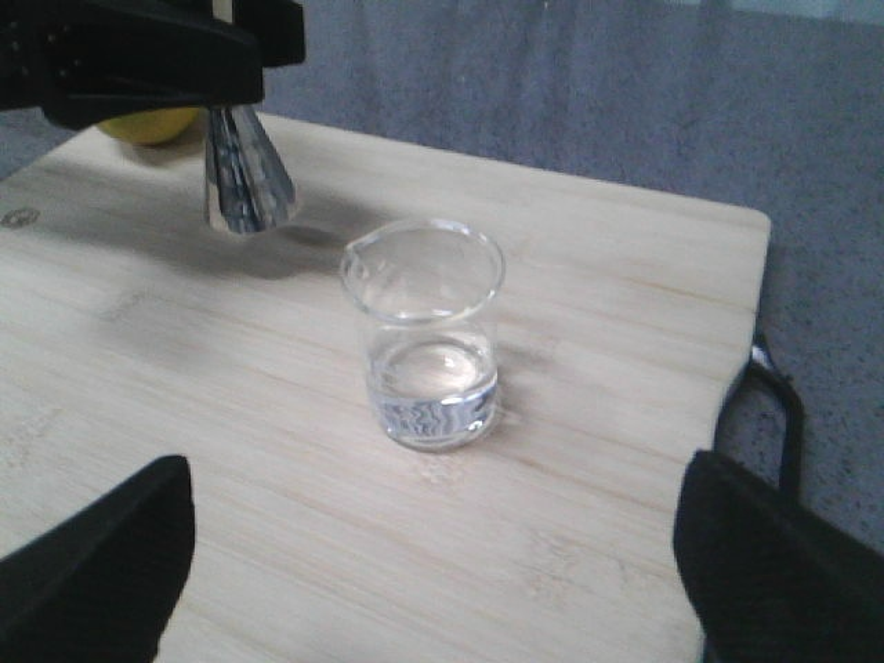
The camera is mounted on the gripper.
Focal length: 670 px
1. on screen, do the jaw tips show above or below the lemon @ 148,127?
below
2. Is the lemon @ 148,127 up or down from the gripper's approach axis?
up
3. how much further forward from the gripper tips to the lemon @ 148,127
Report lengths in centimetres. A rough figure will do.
28 cm
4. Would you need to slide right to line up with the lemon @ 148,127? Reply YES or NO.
NO
